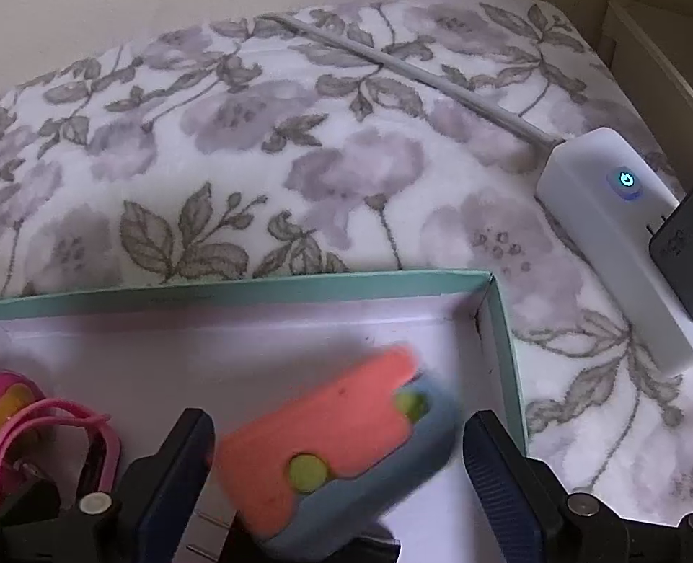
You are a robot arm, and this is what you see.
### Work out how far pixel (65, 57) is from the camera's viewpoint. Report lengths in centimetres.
30.1cm

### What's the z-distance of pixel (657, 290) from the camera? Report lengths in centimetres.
14.6cm

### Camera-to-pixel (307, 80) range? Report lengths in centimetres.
24.8cm

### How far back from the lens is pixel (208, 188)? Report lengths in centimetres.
21.3cm

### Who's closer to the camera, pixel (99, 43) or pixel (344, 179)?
pixel (344, 179)

